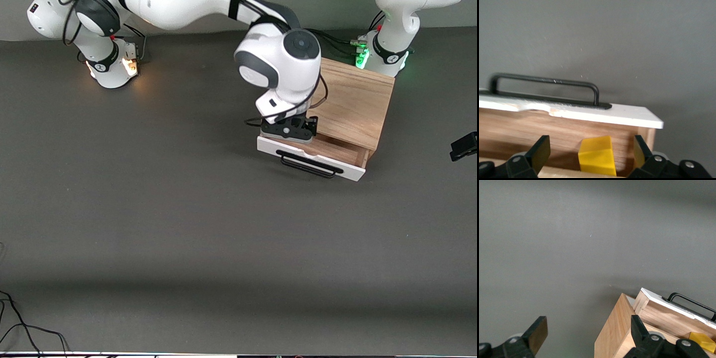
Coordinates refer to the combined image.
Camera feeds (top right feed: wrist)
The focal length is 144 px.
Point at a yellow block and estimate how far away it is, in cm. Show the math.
Position in the image: (595, 156)
Edge pixels: (578, 160), (613, 155)
Apparent span = √((613 - 578)² + (160 - 155)²) = 35 px
Actual span ≈ 5.1 cm
Distance from the camera = focal length · actual span / apparent span = 144 · 5.1 / 35 = 21.0 cm
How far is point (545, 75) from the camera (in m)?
0.356
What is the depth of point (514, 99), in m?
0.201
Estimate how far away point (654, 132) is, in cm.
19.9
